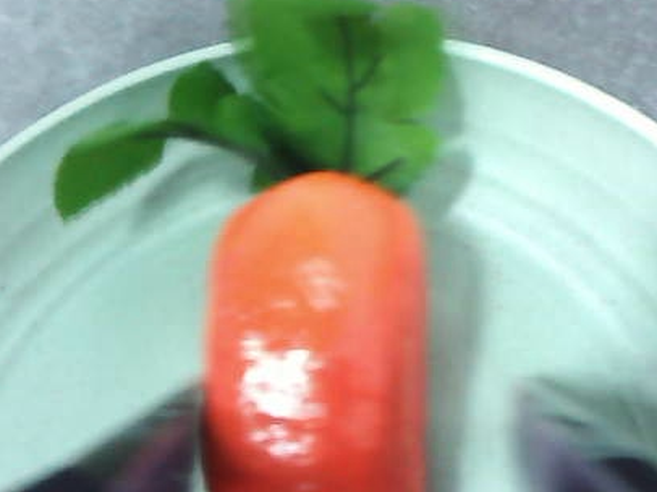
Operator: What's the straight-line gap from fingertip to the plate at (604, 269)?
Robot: I estimate 56 millimetres.
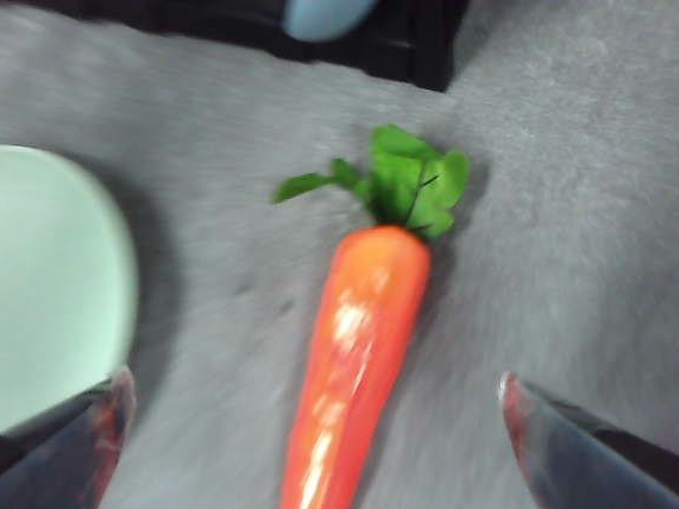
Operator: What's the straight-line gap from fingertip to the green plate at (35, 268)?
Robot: I estimate 214 millimetres.
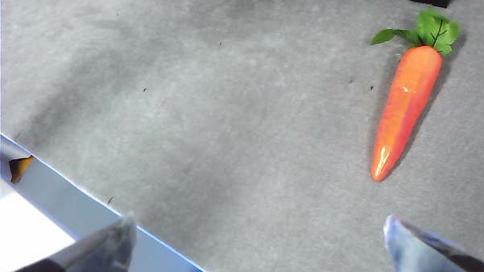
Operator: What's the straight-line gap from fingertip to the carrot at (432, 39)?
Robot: I estimate 322 millimetres.
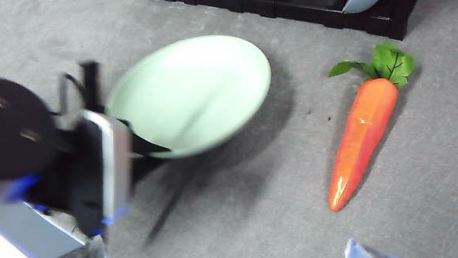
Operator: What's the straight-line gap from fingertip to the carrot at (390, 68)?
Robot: I estimate 318 millimetres.
